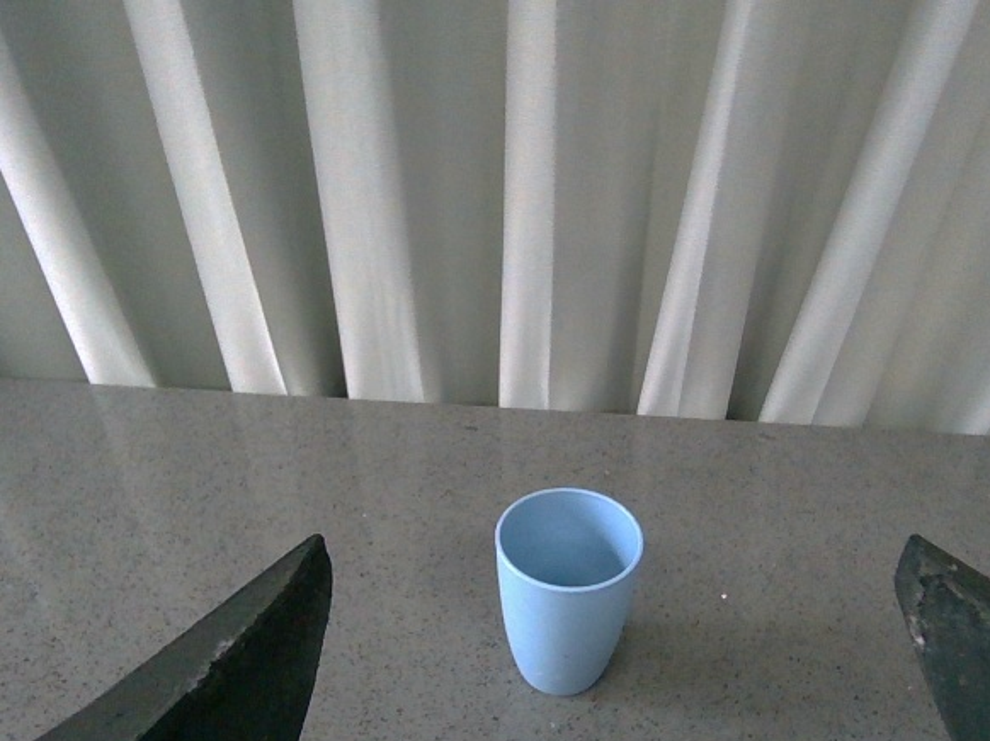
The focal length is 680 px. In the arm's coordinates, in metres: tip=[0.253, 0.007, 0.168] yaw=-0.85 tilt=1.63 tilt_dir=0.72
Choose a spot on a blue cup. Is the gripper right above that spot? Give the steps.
Blue cup: at (568, 543)
Where the gripper would land: below the image
Gap right in the image ≈ 0.012 m
Gap up in the image ≈ 0.250 m
Image right, in the arm's axes = (cos(yaw), sin(yaw)) = (cos(-0.85), sin(-0.85)) = (0.660, -0.751)
Image up, in the arm's axes = (-sin(yaw), cos(yaw)) = (0.751, 0.660)
Move = gap right × image right + gap up × image up = 0.012 × (0.660, -0.751) + 0.250 × (0.751, 0.660) = (0.196, 0.156) m
Goal = tip + move = (0.253, 0.007) + (0.196, 0.156) = (0.449, 0.163) m
Length of the move = √(0.196² + 0.156²) = 0.251 m
Lined up (within 0.02 m)? 0.251 ≥ 0.02, so no
